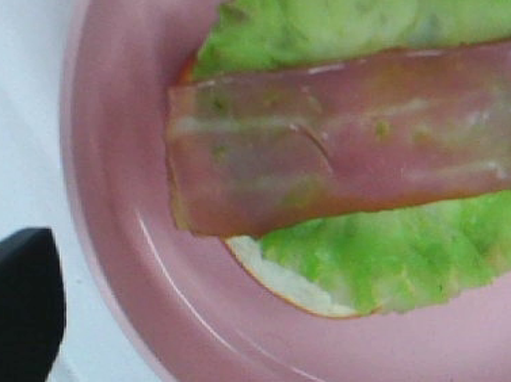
To face the pink plate at x=498, y=367 head-on, the arm should shift in its camera frame down.
In the gripper's forward direction, the gap from the tips to the pink plate at x=498, y=367 measures 7.7 cm.
The gap between the jaw tips and the bacon at x=392, y=128 is about 6.7 cm.
